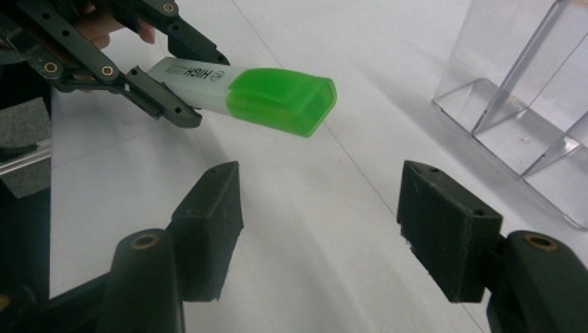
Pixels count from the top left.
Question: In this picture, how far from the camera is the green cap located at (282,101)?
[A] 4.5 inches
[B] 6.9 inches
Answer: A

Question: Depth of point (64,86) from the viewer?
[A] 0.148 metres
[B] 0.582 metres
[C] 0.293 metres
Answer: A

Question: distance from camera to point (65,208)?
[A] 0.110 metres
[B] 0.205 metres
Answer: B

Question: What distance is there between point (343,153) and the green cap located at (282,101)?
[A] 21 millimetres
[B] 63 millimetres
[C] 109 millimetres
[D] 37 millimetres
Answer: C

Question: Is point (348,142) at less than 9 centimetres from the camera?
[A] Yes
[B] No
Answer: B

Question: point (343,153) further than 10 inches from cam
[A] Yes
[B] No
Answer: B

